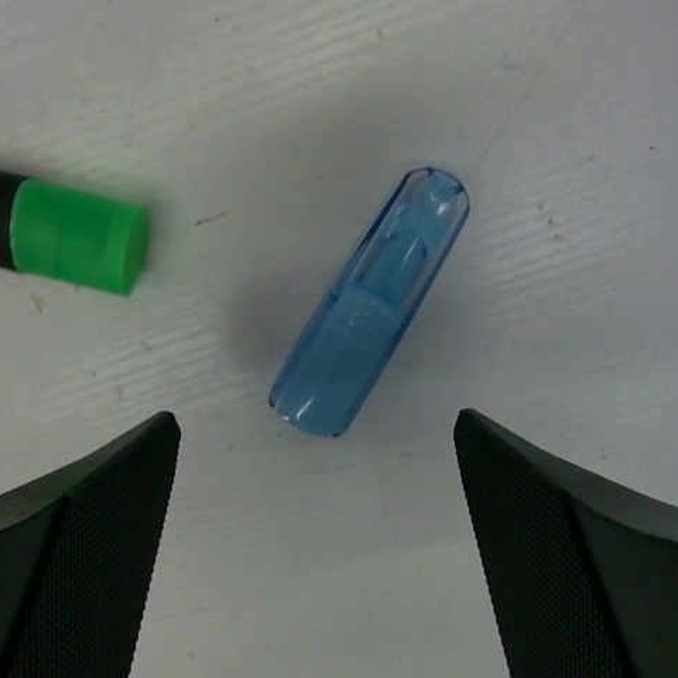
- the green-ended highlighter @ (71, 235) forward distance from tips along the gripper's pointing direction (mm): 37
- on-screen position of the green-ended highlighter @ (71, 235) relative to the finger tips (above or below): above
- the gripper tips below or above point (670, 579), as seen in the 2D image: above
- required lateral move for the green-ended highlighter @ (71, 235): left
